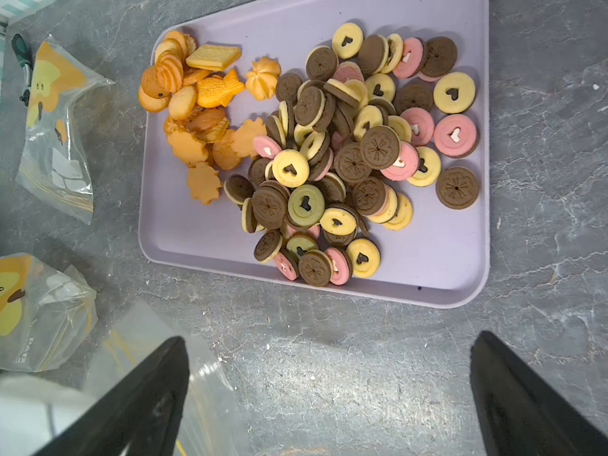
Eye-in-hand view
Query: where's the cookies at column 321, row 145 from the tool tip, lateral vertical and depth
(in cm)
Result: My fingers reach the cookies at column 321, row 145 once I move 0.5 cm left, 0.5 cm up and 17.3 cm forward.
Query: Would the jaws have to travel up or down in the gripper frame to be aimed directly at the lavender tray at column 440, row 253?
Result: In the tool frame, pointing straight at the lavender tray at column 440, row 253 requires the gripper to move down.
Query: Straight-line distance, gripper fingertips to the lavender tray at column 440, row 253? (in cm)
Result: Distance from the claw tips to the lavender tray at column 440, row 253 is estimated at 17.8 cm.
